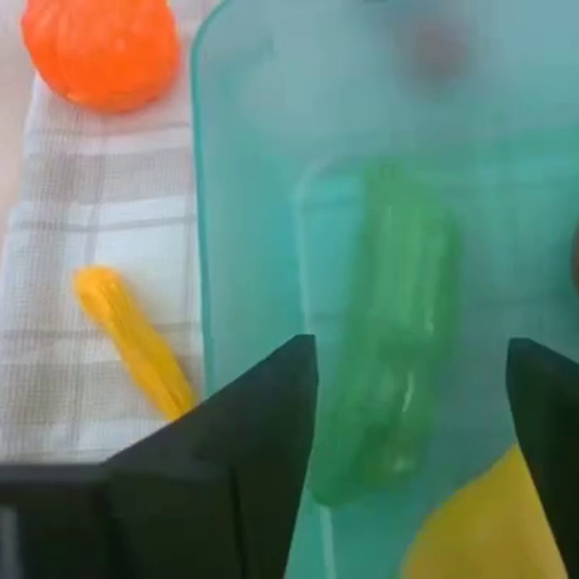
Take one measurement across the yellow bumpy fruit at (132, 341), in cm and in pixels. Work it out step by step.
True size ≈ 1.2 cm
Edge pixels: (118, 351), (152, 327)
Size in the image = √((152 - 118)² + (351 - 327)²) = 42 px
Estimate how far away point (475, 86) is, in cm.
17.1
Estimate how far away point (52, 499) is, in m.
0.034
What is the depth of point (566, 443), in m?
0.081
